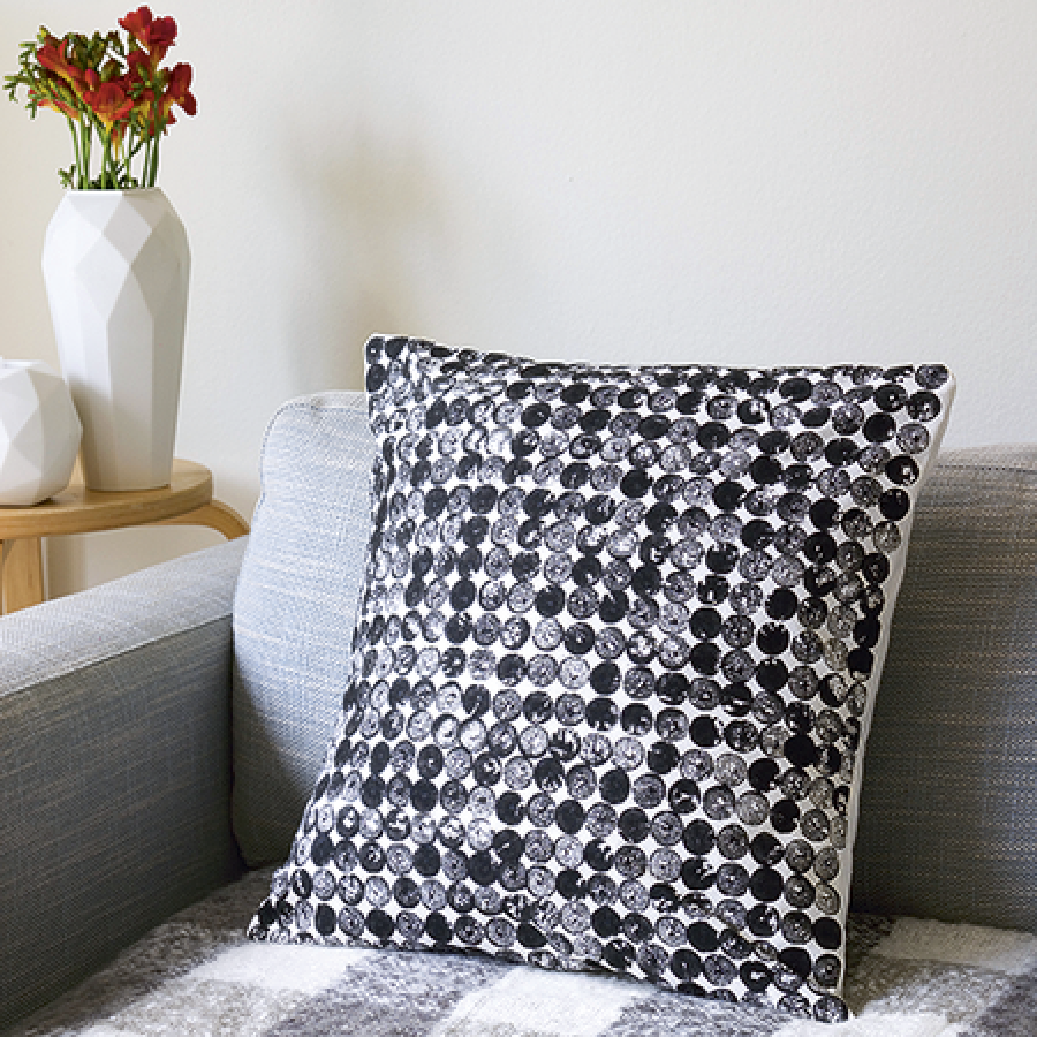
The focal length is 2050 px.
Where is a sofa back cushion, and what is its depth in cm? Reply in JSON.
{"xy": [298, 609], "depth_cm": 183.1}
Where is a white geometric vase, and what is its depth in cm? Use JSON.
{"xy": [120, 328], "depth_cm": 213.6}
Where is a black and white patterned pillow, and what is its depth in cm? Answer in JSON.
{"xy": [616, 664], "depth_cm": 155.8}
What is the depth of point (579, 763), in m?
1.547
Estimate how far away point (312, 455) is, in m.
1.876
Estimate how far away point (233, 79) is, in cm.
235.6
